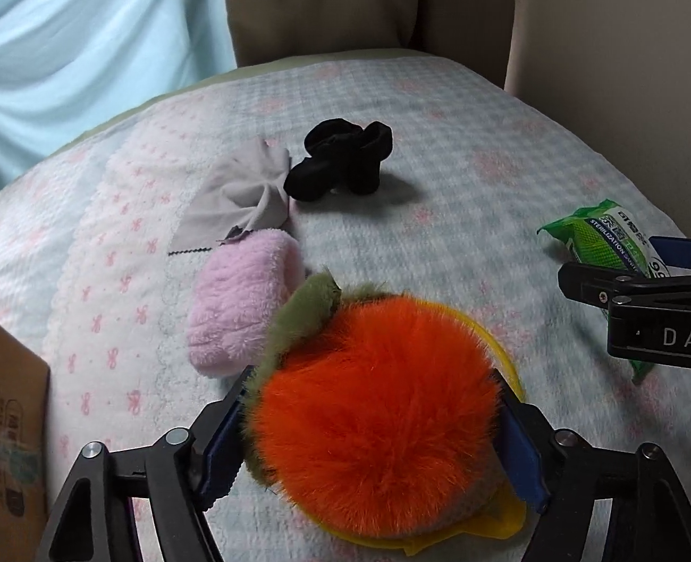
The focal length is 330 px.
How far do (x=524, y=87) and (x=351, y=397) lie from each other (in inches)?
26.93

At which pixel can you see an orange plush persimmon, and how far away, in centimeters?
[373, 418], 7.0 centimeters

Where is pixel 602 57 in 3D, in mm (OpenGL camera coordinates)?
(370, 341, -284)

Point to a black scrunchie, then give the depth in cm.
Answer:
(342, 160), 20.0 cm

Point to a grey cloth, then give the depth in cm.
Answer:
(246,195), 23.2 cm

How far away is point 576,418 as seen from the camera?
11.5 centimetres

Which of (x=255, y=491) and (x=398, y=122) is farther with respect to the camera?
(x=398, y=122)

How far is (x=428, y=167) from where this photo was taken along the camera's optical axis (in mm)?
236

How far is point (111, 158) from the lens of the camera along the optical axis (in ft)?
1.119

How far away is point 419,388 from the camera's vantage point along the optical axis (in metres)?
0.072

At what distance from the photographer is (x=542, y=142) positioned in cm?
25.3

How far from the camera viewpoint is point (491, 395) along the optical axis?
0.250ft

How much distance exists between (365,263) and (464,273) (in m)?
0.056

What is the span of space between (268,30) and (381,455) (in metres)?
0.692

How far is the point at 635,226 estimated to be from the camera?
0.140 m

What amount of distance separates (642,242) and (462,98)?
0.873ft

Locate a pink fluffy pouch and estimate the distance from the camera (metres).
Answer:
[241, 307], 0.132 metres

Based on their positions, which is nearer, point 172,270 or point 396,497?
point 396,497

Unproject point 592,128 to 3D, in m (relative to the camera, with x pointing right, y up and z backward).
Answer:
(0.384, 0.248, -0.366)

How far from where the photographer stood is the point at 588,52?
30.5 cm

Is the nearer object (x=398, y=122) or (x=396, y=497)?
(x=396, y=497)
